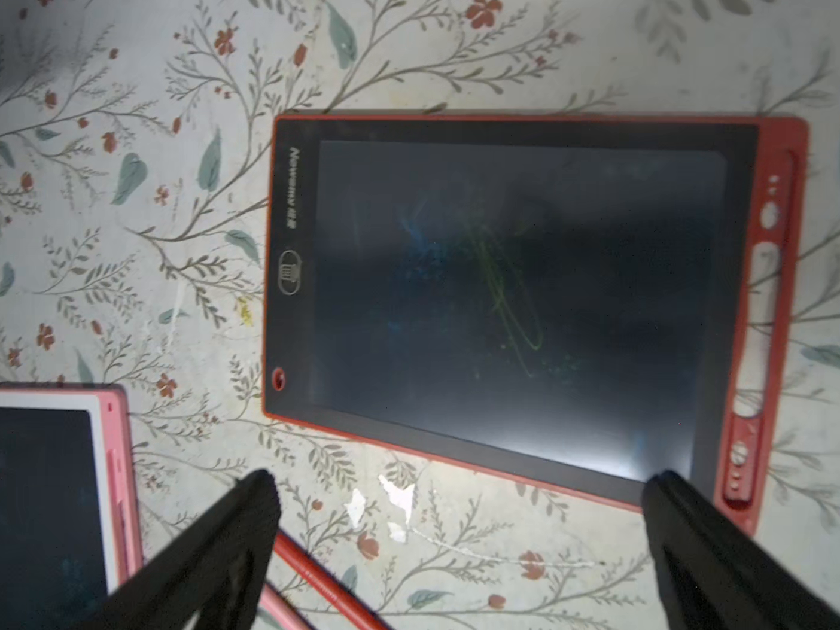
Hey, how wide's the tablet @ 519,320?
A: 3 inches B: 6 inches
B
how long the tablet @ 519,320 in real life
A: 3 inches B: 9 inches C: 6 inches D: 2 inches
B
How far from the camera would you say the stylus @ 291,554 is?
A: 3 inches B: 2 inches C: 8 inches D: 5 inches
C
